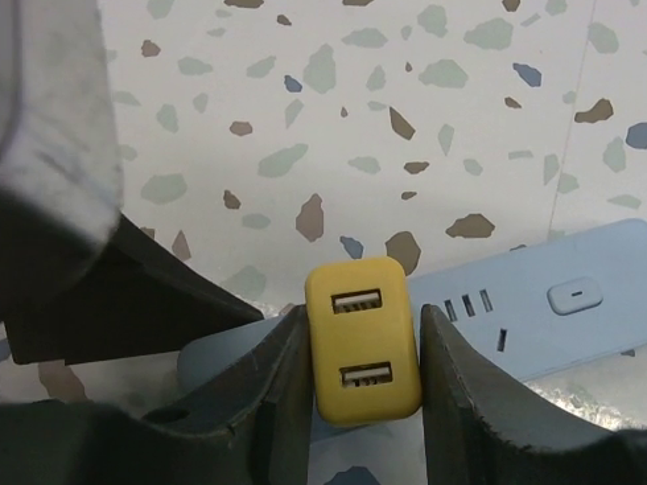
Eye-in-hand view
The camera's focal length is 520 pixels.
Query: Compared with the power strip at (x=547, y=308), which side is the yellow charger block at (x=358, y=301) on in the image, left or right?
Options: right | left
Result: left
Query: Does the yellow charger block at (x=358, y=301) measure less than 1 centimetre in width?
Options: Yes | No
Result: No
